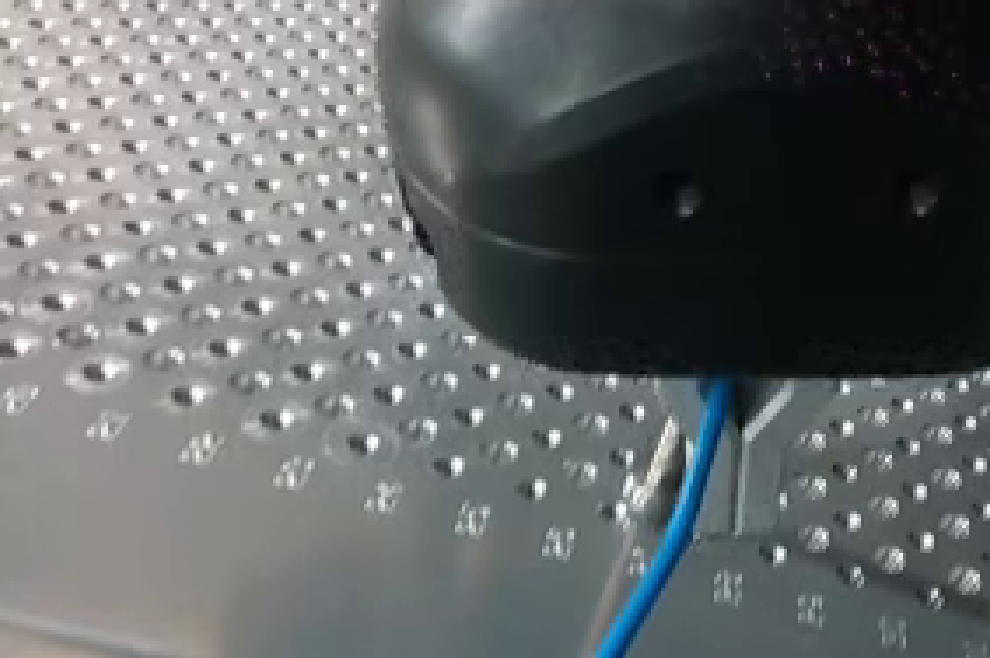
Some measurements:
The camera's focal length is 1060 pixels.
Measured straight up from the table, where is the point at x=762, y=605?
0.0 cm

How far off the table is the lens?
16.8 cm

